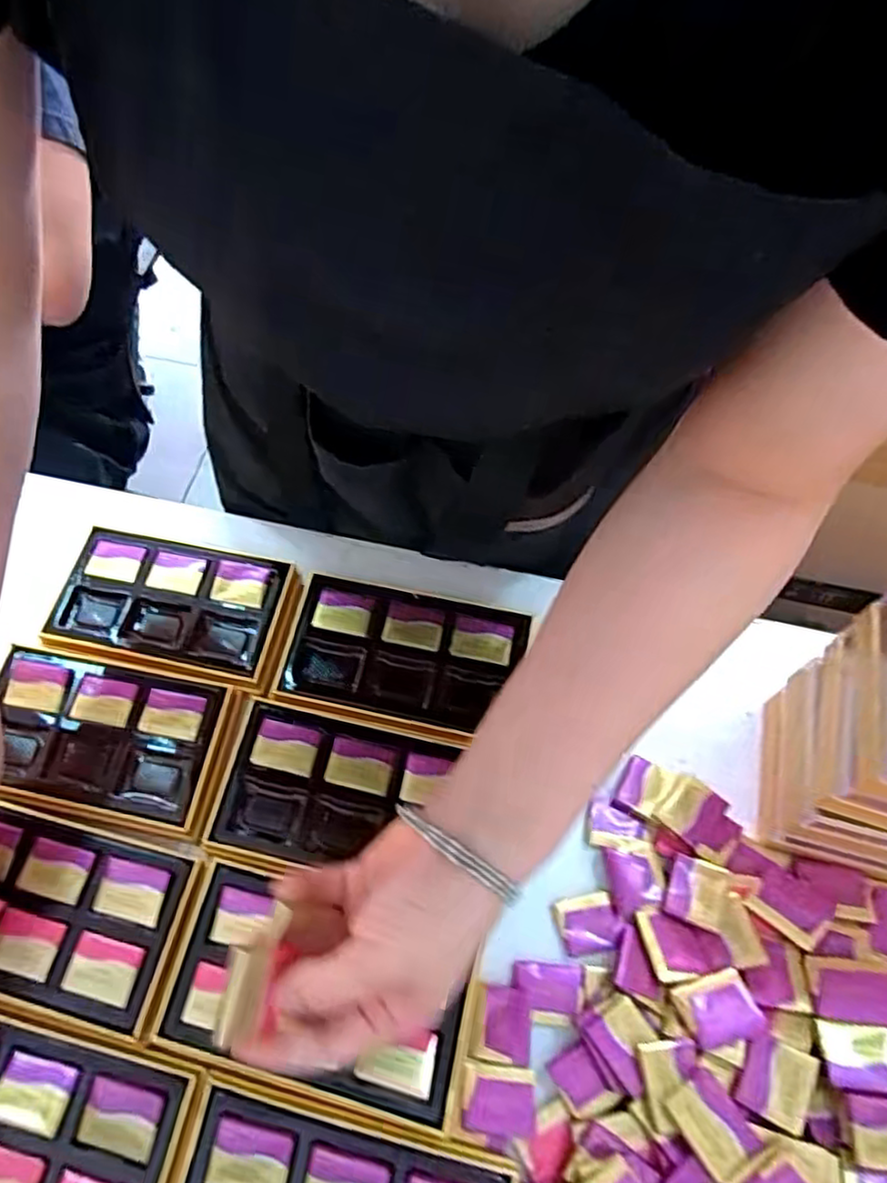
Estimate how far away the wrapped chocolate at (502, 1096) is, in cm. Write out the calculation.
Opposite edges: (492, 1063), (492, 1142)
Actual span ~ 4.3 cm
Span in pixels = 1142 - 1063 = 79 px
Focal length ~ 690 px
Depth = focal length * actual span / span in pixels = 690 * 4.3 / 79 = 37.6 cm
